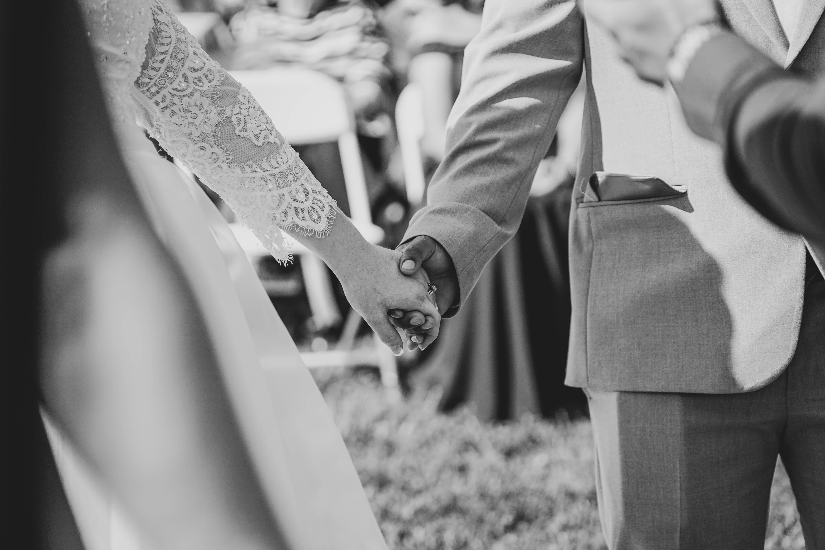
Prompt: What's the camera depth reading for the white folding chair seen at <309, 125> (feet)? No need to be exact. Reply in plain English.
Response: I'd say 9 feet.

